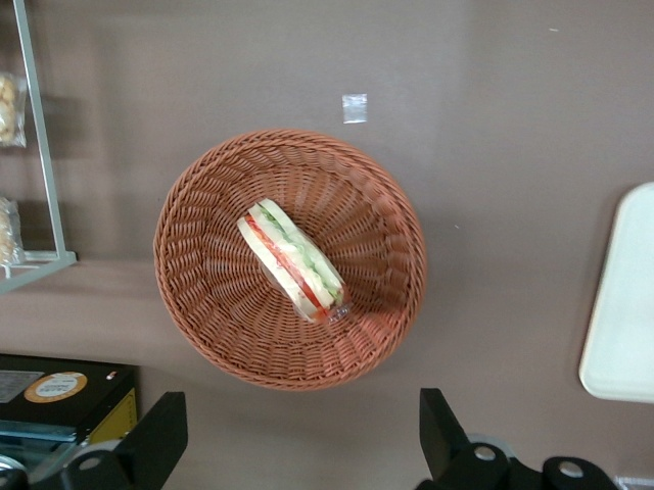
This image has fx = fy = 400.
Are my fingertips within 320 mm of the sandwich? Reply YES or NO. YES
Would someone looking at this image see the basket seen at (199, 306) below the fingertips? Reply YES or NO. NO
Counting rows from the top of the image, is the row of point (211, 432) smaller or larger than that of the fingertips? larger
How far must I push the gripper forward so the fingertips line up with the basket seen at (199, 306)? 301 mm
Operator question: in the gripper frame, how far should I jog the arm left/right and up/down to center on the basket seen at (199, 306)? left by 141 mm, down by 65 mm
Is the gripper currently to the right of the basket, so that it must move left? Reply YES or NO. YES
